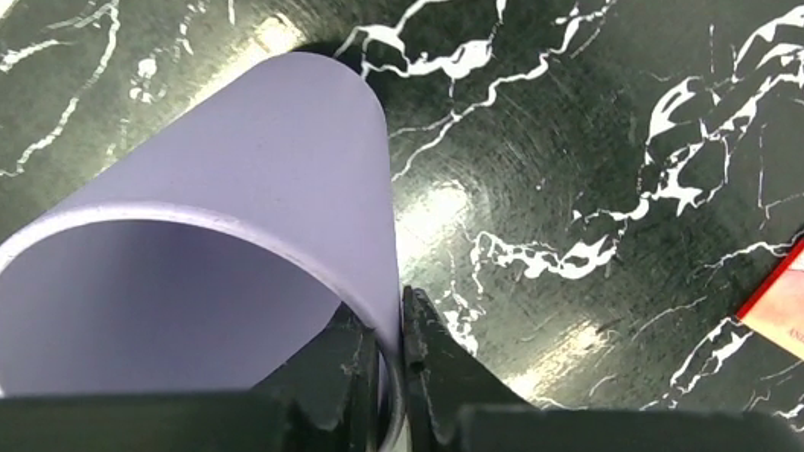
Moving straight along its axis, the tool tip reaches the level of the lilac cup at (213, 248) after 32 mm.
